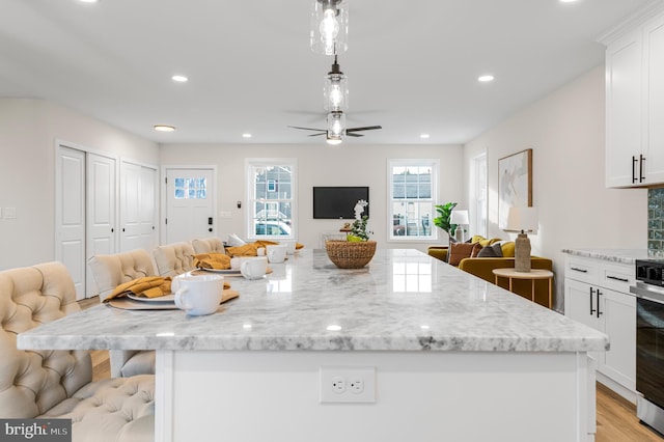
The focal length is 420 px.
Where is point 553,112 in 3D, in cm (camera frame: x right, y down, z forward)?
(234, -115, 441)

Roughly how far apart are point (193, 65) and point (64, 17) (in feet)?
3.48

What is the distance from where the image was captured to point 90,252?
570cm

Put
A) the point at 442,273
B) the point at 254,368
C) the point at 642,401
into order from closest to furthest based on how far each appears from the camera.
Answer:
the point at 254,368 → the point at 442,273 → the point at 642,401

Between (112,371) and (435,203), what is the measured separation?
22.1 ft

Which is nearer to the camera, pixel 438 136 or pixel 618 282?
pixel 618 282

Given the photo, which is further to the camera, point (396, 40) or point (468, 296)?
point (396, 40)

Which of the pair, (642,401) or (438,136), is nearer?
(642,401)

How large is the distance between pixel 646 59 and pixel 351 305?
9.17 ft

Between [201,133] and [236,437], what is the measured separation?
6.47 m

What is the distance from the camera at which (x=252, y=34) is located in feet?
10.2

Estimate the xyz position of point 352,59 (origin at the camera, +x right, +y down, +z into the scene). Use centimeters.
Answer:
(17, -138, 358)

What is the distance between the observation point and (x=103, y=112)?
5395 mm

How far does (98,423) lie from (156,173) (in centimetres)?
722

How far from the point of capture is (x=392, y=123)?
6.03 meters

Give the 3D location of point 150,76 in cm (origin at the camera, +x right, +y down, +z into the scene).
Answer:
(-174, -139, 401)

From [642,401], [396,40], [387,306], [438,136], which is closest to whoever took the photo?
[387,306]

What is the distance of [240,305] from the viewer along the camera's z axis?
3.66ft

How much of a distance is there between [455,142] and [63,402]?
23.9 ft

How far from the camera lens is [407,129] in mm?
6391

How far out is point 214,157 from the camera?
7.71 metres

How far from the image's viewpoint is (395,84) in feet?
14.0

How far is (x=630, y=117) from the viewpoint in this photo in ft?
9.29
